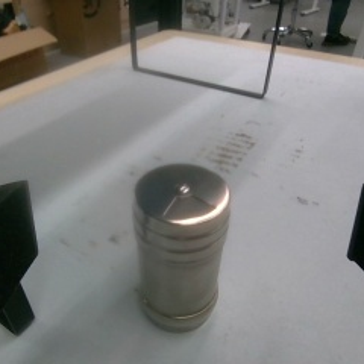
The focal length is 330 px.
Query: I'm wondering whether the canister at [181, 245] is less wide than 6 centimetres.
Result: yes
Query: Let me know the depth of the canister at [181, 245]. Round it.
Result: I'd estimate 5 inches.
